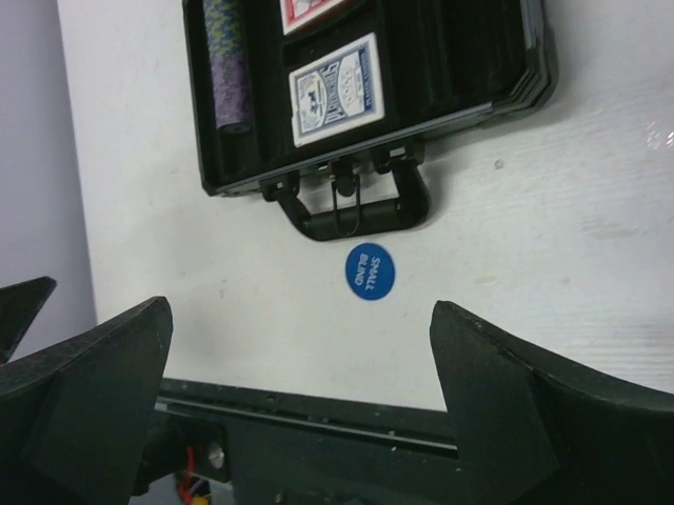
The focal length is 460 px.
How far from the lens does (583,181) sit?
28.4cm

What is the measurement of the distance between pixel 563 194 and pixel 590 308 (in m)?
0.072

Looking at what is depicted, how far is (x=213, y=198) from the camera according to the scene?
1.720 ft

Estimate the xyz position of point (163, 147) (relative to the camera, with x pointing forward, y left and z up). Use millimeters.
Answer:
(583, 227, 137)

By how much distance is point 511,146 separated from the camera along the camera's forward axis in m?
0.310

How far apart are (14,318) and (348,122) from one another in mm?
336

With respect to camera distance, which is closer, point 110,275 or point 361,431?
point 361,431

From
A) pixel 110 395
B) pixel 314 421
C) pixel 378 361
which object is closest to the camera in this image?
pixel 110 395

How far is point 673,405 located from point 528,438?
0.026m

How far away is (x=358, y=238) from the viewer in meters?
0.393

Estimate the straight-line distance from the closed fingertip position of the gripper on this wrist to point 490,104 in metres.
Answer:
0.184

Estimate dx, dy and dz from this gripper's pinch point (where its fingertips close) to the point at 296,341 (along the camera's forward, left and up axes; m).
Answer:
(0.303, 0.029, -0.070)

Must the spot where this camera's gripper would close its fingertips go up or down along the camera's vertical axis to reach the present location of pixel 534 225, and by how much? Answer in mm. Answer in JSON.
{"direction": "up", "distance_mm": 35}

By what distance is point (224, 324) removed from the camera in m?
0.526

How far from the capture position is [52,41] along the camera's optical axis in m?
0.793

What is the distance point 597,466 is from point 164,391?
25.62 inches

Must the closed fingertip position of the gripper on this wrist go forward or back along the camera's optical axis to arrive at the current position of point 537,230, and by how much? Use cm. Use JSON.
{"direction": "forward", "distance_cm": 15.4}

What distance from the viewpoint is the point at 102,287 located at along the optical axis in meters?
0.736

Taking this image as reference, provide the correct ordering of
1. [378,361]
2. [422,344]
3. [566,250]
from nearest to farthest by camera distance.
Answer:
1. [566,250]
2. [422,344]
3. [378,361]

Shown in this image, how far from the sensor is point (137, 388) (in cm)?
11.4

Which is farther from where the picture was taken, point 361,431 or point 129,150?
point 129,150

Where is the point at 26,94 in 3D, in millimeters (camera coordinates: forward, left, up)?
(753, 538, 275)

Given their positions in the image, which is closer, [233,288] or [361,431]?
[361,431]

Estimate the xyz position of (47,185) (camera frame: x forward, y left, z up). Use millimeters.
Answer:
(761, 504, 117)

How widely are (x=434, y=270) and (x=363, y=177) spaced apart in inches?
3.84

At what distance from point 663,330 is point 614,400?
242 mm

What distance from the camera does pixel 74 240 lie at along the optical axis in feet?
2.573
